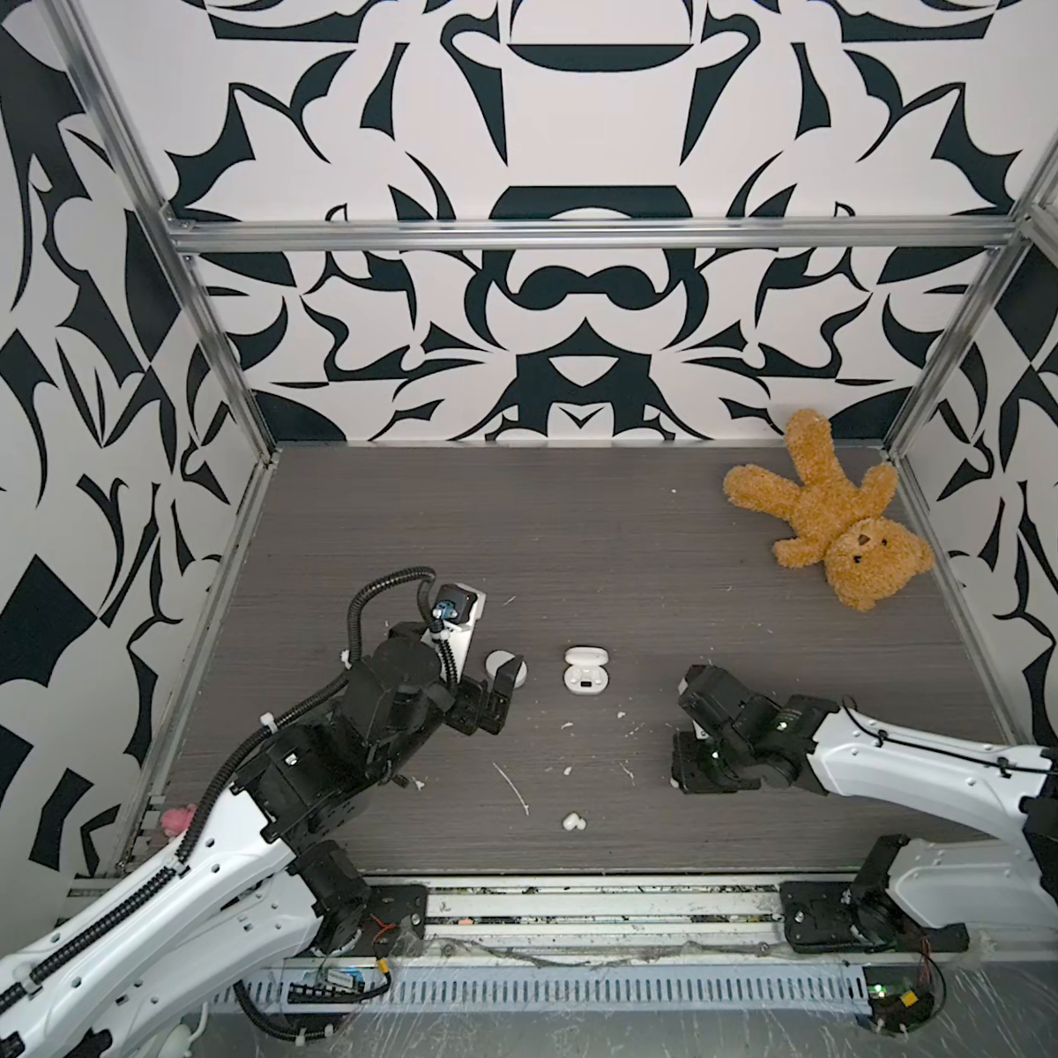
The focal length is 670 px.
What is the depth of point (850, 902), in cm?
75.3
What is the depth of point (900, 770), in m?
0.54
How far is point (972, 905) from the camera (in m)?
0.57
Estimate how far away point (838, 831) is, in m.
0.83
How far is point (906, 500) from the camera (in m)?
1.22
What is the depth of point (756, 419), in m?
1.25
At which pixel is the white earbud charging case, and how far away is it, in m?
(585, 674), 0.938 m
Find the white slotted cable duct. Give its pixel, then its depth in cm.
(836, 977), 72.5 cm
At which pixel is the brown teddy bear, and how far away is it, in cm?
(870, 562), 98.3 cm
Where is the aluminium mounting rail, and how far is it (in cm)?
(525, 916), 76.8 cm
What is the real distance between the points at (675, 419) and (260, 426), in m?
0.77
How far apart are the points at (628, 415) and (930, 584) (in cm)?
57.8
